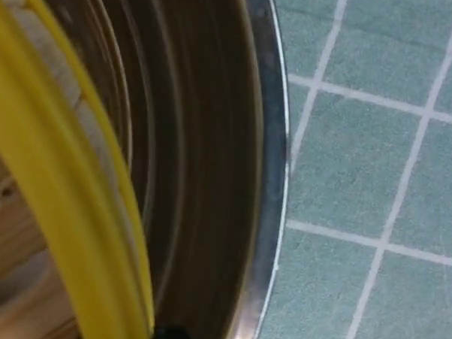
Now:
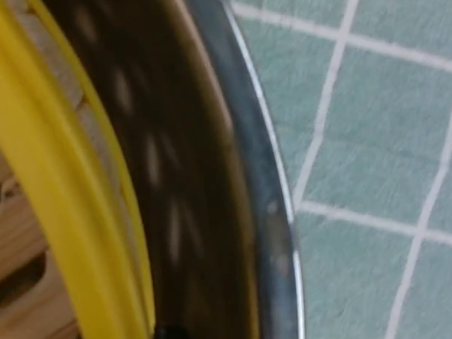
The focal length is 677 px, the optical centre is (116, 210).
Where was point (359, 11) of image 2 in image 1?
out of view
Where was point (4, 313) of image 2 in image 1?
moved
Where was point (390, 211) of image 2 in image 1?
[400, 93]
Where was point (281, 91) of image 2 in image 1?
out of view
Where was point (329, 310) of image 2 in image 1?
[344, 178]
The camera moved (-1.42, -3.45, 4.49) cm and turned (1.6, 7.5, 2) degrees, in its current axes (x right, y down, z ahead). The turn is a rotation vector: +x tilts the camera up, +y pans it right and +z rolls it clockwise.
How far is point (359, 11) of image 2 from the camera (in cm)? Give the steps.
In image 1: out of view, so can't triangulate
Depth by eye ≈ 17.7 cm
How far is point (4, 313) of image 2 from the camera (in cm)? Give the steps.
In image 1: it moved, so can't triangulate
Depth by eye ≈ 12.6 cm
